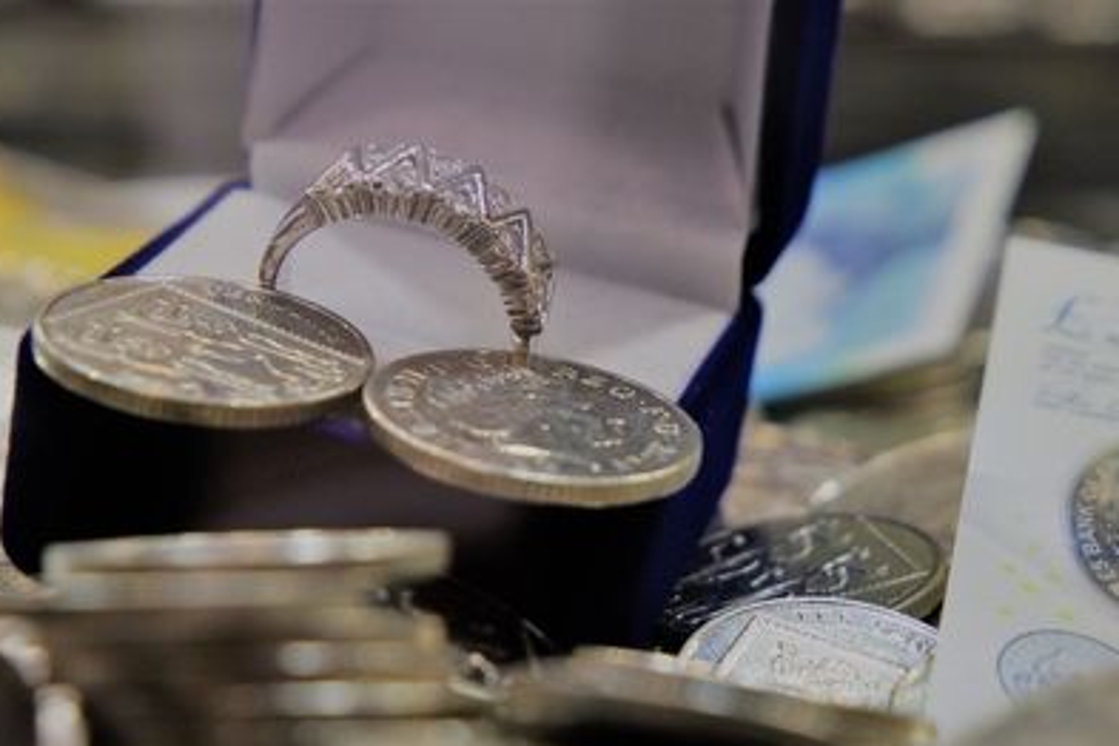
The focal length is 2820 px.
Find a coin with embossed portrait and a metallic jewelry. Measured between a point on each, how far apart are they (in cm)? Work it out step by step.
Coin with embossed portrait: at (200, 351), depth ≈ 19.5 cm
Metallic jewelry: at (434, 209), depth ≈ 20.1 cm
Offset in the image plane ≈ 1.9 cm
Depth offset = 20.1 - 19.5 = 0.6 cm
Straight-line distance = sqrt(offset in the image plane^2 + depth offset^2) = sqrt(1.9^2 + 0.6^2) = 2.0 cm
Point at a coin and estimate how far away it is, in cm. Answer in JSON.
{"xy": [710, 721], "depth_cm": 16.3}
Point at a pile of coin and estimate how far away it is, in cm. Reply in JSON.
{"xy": [243, 644], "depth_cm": 16.1}
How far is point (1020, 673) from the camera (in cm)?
19.6
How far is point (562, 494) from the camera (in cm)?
18.5
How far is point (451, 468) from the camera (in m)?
0.186
